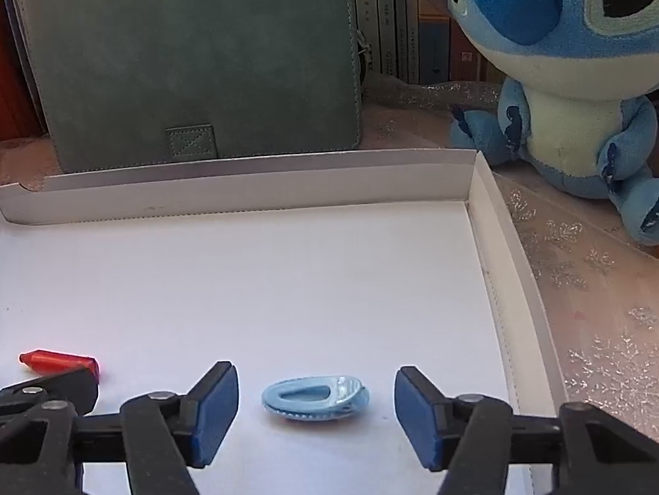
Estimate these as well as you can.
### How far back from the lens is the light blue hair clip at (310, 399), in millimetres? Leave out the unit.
177

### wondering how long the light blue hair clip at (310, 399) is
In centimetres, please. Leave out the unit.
4.0

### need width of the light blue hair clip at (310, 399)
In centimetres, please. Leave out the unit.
1.6

